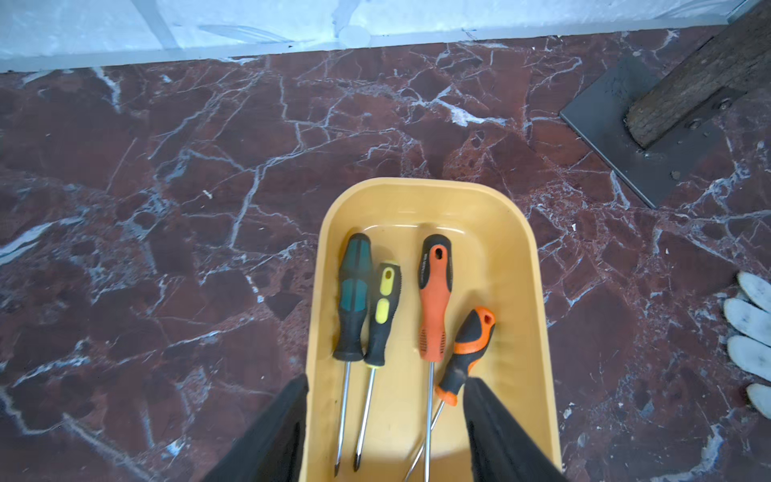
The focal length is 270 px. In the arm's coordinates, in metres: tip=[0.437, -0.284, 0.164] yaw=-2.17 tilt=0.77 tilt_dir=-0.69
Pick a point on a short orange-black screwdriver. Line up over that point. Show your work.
Short orange-black screwdriver: at (468, 355)
Spot straight below the gripper: (370, 356)
Error right in the image ~ 0.081 m
Error up in the image ~ 0.001 m
Image right, in the arm's axes = (cos(yaw), sin(yaw)) = (cos(-2.17), sin(-2.17)) = (-0.564, -0.826)
Image up, in the arm's axes = (-sin(yaw), cos(yaw)) = (0.826, -0.564)
Move = error right * image right + error up * image up = 0.081 * (-0.564, -0.826) + 0.001 * (0.826, -0.564) = (-0.045, -0.067) m
Target = tip + move = (0.437, -0.284) + (-0.045, -0.067) = (0.392, -0.351) m
Length of the move = sqrt((-0.045)**2 + (-0.067)**2) = 0.081 m
Lined up to begin with (within 0.02 m)? 0.081 >= 0.02, so no
